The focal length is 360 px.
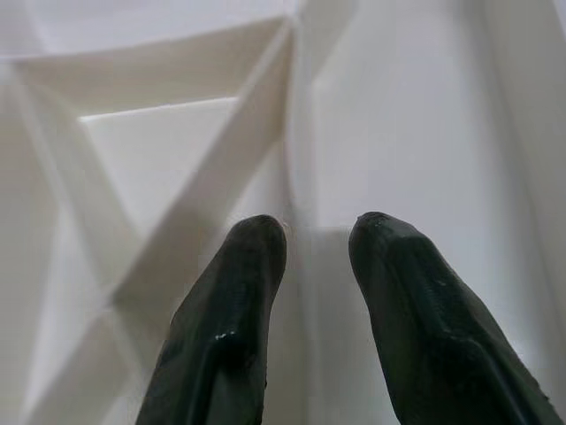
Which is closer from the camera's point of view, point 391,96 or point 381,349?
point 381,349

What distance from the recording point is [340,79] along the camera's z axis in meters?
0.129

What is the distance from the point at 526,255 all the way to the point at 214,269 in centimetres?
9.3

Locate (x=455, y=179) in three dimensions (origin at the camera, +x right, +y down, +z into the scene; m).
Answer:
(0.056, -0.011, 0.118)

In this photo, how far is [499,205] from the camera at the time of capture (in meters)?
0.112

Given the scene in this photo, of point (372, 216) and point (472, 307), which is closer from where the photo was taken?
point (472, 307)

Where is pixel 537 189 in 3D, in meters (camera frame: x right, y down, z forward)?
(0.079, -0.007, 0.112)

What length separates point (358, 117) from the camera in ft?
0.412

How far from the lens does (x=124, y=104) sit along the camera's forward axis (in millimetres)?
139

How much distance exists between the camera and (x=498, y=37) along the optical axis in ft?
0.428

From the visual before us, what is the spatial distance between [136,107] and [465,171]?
0.401ft

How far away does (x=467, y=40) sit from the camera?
0.133m

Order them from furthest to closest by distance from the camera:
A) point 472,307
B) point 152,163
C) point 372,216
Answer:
point 152,163 → point 372,216 → point 472,307

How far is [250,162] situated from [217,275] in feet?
0.210

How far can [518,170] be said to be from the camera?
0.114 metres

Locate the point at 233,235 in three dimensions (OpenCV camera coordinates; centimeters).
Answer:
(-1.2, 0.5, 8.3)

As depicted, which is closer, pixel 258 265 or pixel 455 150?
pixel 258 265

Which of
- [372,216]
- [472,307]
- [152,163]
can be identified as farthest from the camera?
[152,163]

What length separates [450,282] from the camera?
0.212 feet

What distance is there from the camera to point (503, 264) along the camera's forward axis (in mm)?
106

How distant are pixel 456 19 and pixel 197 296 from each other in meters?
0.138

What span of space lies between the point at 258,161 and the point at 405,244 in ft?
0.222
